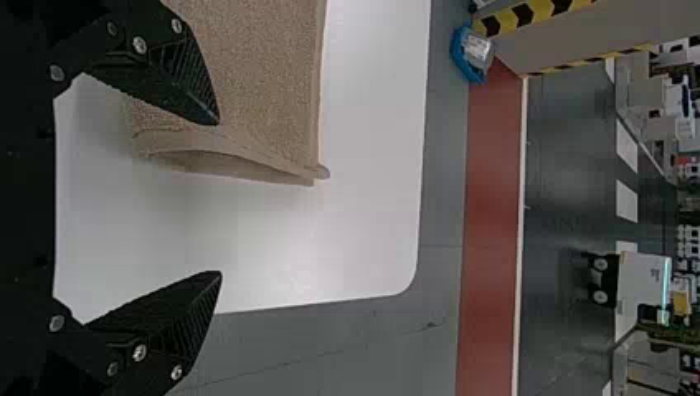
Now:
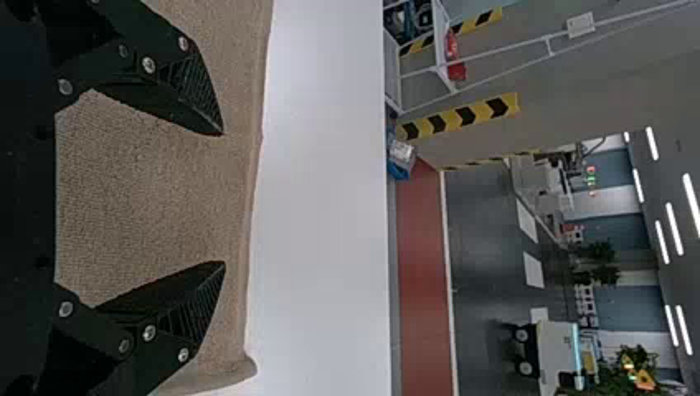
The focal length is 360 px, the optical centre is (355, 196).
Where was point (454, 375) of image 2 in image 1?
[518, 289]
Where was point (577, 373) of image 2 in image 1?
[661, 307]
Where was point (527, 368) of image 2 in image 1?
[602, 297]
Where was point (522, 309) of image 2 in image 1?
[606, 240]
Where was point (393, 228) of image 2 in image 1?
[463, 134]
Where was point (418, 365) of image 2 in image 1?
[480, 272]
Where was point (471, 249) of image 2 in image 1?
[552, 169]
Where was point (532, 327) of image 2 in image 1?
[615, 257]
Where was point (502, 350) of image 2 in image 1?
[576, 278]
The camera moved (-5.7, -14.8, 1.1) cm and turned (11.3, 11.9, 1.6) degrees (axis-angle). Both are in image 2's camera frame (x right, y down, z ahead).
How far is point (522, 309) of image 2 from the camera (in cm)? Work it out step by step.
In image 1: (606, 240)
Lens distortion: small
Without the rotation = (606, 240) rotated by (-11.3, -11.9, -1.6) degrees = (517, 300)
Shift in y = 300 - 309 = -9 px, too small to triangulate
Estimated depth: about 532.7 cm
